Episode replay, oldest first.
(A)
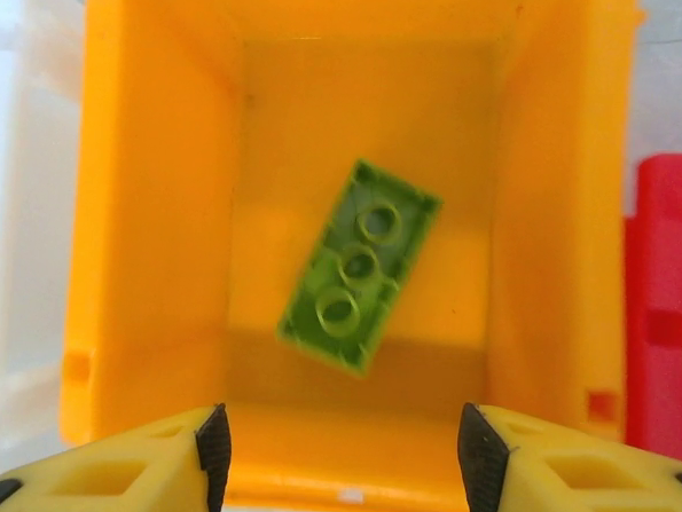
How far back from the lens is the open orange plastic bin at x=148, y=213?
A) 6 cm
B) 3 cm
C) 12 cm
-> C) 12 cm
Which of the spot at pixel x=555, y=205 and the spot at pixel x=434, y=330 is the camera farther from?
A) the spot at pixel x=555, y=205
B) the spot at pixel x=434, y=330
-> B) the spot at pixel x=434, y=330
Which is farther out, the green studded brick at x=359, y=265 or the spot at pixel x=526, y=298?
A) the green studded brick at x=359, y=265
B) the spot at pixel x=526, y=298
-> A) the green studded brick at x=359, y=265
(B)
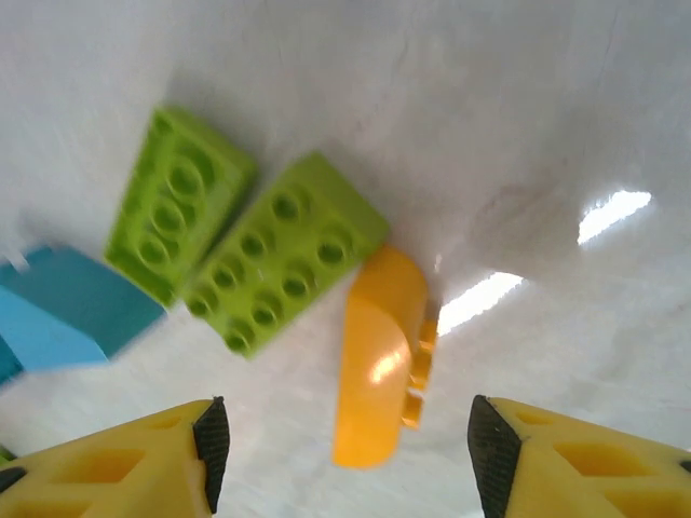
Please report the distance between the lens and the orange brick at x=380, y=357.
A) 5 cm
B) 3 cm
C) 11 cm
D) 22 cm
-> C) 11 cm
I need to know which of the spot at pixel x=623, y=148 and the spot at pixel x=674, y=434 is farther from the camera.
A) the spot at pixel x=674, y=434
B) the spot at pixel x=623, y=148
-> A) the spot at pixel x=674, y=434
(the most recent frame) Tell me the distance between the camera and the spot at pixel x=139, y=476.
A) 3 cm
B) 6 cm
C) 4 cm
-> B) 6 cm
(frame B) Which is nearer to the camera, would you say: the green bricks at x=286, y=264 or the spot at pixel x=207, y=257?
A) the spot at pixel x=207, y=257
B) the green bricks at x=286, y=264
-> B) the green bricks at x=286, y=264
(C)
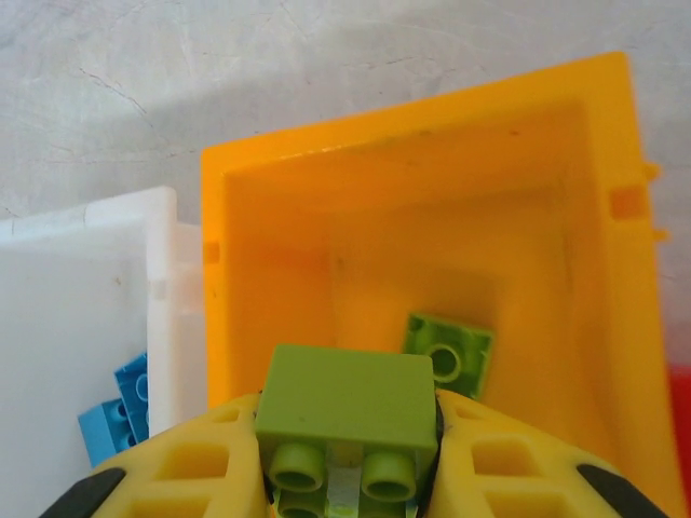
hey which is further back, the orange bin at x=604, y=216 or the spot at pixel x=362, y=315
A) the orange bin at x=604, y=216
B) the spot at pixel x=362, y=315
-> B) the spot at pixel x=362, y=315
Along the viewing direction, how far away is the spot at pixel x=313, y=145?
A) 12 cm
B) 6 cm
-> A) 12 cm
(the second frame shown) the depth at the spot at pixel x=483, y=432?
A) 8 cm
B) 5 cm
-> A) 8 cm
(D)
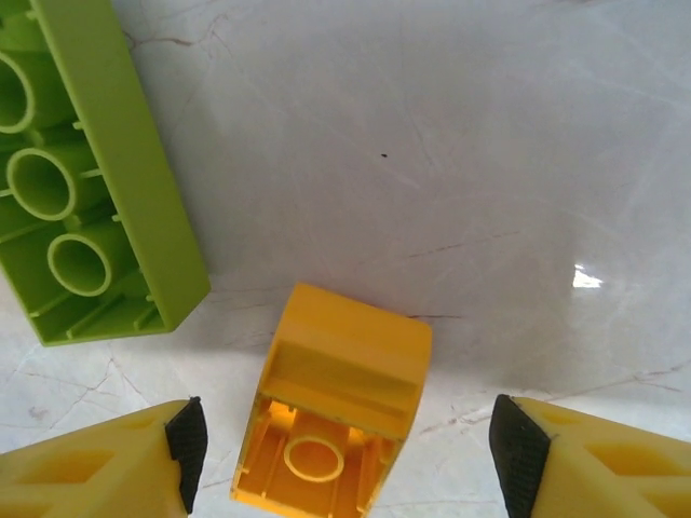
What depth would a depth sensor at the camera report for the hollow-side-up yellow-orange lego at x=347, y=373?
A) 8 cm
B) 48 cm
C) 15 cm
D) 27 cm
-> A) 8 cm
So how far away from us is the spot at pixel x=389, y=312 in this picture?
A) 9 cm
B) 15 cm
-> A) 9 cm
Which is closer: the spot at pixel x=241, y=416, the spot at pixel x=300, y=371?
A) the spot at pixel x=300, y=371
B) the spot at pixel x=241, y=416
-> A) the spot at pixel x=300, y=371
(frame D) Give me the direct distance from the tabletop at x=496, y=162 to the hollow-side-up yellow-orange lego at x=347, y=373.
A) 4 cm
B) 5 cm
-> B) 5 cm
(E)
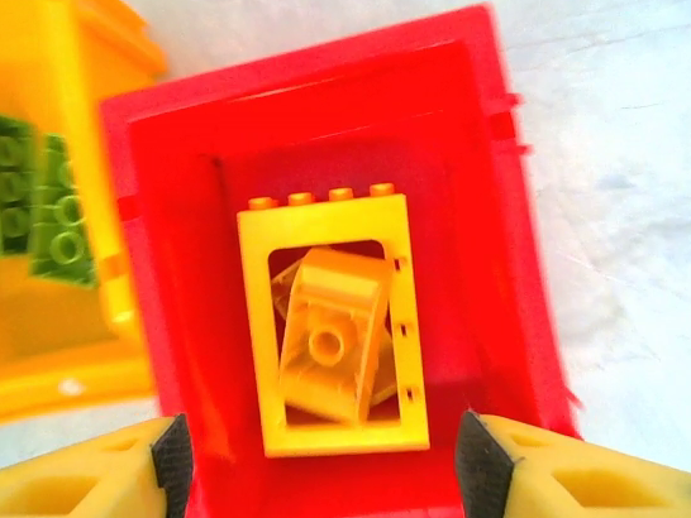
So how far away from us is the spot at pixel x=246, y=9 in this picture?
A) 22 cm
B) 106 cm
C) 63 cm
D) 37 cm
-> A) 22 cm
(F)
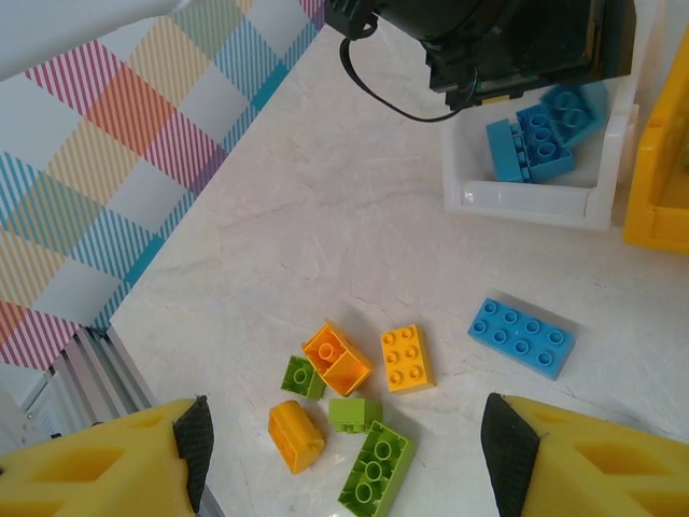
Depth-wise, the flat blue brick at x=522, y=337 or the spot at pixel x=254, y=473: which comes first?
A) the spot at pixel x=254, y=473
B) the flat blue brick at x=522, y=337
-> B) the flat blue brick at x=522, y=337
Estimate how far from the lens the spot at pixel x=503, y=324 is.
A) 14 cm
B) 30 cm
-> B) 30 cm
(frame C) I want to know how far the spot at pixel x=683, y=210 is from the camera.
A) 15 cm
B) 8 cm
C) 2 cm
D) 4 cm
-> A) 15 cm
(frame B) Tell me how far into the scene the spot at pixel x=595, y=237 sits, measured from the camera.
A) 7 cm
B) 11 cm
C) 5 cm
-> B) 11 cm
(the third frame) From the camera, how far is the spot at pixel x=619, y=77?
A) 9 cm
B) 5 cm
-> A) 9 cm
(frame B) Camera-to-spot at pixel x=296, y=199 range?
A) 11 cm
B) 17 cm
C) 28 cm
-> A) 11 cm
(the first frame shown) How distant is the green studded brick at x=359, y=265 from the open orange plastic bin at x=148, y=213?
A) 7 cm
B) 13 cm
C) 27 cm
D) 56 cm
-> A) 7 cm
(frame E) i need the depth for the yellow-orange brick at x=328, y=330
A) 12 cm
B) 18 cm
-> B) 18 cm
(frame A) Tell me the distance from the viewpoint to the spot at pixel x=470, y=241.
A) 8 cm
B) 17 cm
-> B) 17 cm
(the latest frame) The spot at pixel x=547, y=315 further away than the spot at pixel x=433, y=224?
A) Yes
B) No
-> B) No
